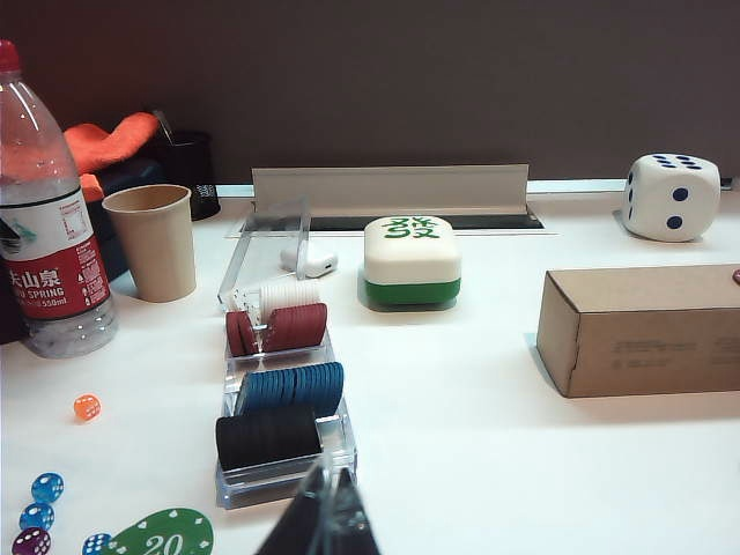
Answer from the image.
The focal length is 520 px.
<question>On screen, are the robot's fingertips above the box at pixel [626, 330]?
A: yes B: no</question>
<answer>B</answer>
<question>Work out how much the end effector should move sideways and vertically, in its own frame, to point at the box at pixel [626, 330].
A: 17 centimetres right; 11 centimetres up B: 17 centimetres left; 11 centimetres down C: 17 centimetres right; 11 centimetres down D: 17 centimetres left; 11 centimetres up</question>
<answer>C</answer>
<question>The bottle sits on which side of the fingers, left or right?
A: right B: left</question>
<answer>B</answer>
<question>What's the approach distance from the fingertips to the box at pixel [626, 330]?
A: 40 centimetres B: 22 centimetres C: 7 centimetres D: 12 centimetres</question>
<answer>B</answer>
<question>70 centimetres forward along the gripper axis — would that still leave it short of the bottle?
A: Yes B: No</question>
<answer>B</answer>
